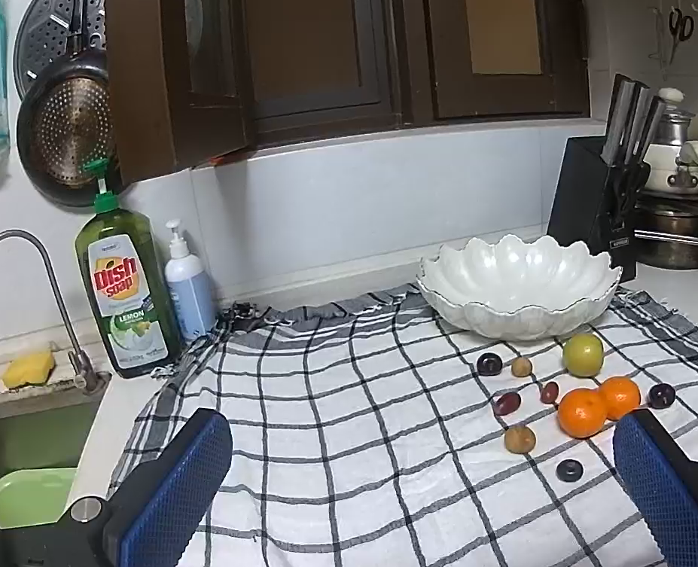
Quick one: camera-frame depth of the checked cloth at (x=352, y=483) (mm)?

375 millimeters

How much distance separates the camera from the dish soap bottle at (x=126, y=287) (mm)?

563 millimeters

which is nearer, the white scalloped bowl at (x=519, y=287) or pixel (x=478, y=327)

pixel (x=478, y=327)

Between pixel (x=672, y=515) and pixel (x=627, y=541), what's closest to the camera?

pixel (x=672, y=515)

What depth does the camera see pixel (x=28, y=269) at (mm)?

645 millimeters

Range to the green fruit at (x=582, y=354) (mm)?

438 millimeters

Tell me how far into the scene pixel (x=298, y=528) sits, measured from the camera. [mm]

333 millimeters

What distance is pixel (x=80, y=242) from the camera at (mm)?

541 millimeters

